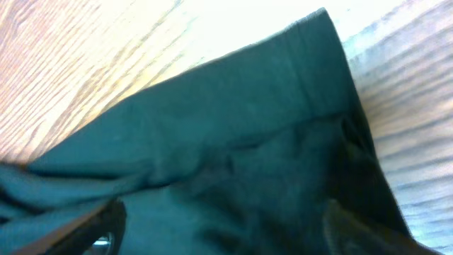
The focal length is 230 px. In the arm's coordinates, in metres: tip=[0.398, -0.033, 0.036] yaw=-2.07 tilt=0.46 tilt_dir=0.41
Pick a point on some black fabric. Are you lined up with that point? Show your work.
Black fabric: at (224, 152)
Spot straight below the gripper: (250, 176)
Error right in the picture ≈ -0.017 m
Error up in the picture ≈ 0.012 m
Picture right, in the arm's axes = (cos(yaw), sin(yaw)) = (cos(-2.07), sin(-2.07)) = (-0.479, -0.878)
Picture up, in the arm's axes = (-sin(yaw), cos(yaw)) = (0.878, -0.479)
Move = error right × picture right + error up × picture up = -0.017 × (-0.479, -0.878) + 0.012 × (0.878, -0.479) = (0.019, 0.009) m
Goal = tip + move = (0.398, -0.033) + (0.019, 0.009) = (0.417, -0.024) m
Length of the move = √(0.019² + 0.009²) = 0.021 m
Lined up (within 0.02 m)? 0.021 ≥ 0.02, so no
